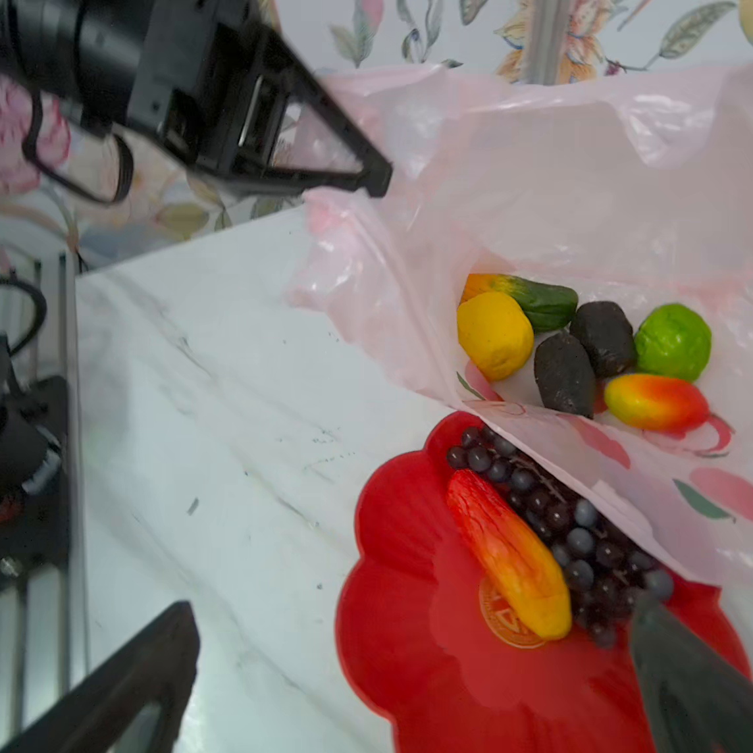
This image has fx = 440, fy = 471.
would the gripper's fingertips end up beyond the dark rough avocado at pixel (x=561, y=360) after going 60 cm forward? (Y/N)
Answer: Y
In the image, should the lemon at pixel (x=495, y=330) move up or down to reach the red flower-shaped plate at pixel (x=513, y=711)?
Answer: down
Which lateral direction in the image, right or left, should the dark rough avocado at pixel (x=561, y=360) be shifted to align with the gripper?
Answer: left
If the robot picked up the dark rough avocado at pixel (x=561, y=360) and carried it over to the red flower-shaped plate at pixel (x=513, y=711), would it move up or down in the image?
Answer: down
